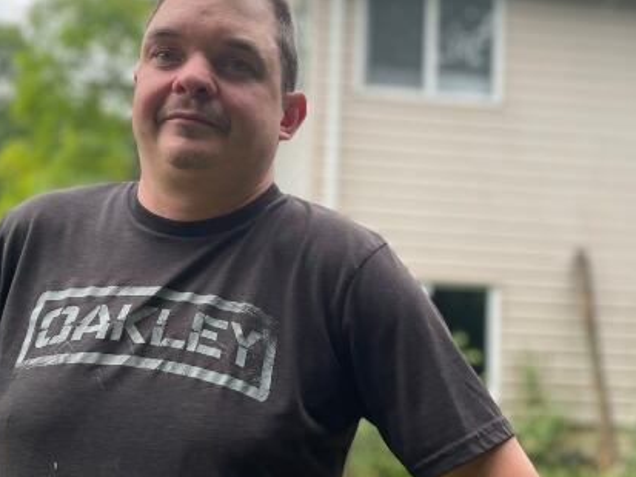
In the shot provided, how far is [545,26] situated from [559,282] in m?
2.28

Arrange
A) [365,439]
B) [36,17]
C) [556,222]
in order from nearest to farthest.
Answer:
[365,439], [556,222], [36,17]

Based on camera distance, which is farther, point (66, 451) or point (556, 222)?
point (556, 222)

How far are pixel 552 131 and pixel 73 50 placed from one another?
35.1 feet

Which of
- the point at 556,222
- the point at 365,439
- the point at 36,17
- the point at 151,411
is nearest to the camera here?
the point at 151,411

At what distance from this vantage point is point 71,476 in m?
1.59

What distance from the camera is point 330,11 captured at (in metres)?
10.3

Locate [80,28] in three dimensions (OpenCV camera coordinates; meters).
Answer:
(-3.63, -3.22, 18.89)

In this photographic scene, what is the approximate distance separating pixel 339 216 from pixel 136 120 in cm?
32

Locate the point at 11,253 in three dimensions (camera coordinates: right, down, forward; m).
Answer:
(-0.45, 0.02, 1.82)

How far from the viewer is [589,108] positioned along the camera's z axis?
1084cm

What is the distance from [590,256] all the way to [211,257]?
30.2 ft

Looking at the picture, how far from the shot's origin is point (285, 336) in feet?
5.30

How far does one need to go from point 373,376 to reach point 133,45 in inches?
704

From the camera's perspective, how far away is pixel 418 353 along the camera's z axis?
1577 mm

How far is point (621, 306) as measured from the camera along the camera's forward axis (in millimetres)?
10519

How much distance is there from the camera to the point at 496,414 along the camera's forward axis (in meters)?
1.60

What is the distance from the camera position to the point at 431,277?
10.2 meters

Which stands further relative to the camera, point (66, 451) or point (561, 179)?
point (561, 179)

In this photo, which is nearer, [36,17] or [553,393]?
[553,393]

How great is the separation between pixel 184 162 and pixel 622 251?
9.39 m

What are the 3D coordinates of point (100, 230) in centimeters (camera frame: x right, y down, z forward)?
(-31, -1, 177)

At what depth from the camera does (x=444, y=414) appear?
61.4 inches
